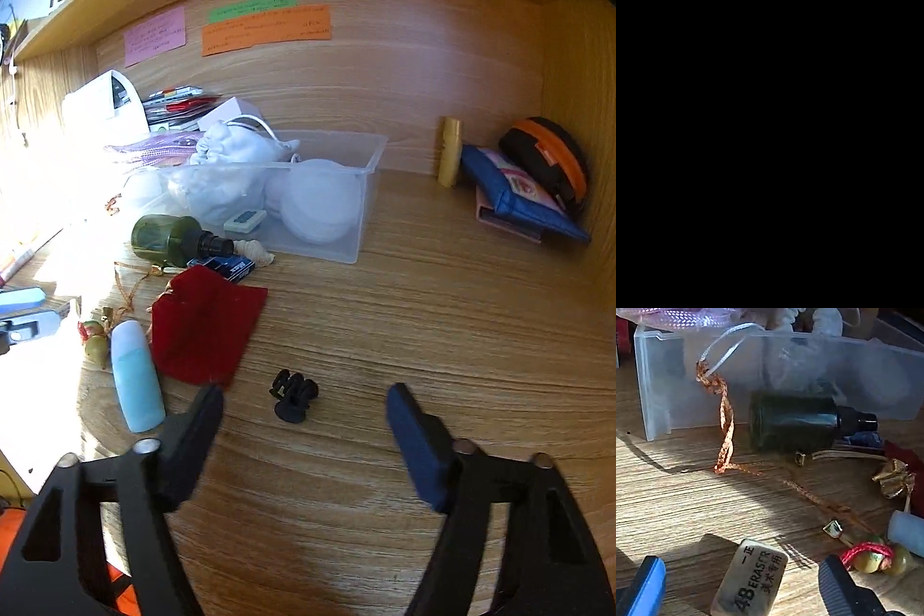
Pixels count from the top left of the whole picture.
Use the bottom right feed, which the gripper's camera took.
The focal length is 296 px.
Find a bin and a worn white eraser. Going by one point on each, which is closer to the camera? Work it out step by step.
Bin: at (791, 377), depth ≈ 19.4 cm
Worn white eraser: at (751, 591), depth ≈ 11.5 cm
Comparison: 11.5 < 19.4
Answer: worn white eraser
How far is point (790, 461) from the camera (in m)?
0.19
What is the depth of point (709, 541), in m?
0.14
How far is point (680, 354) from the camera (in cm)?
16.0
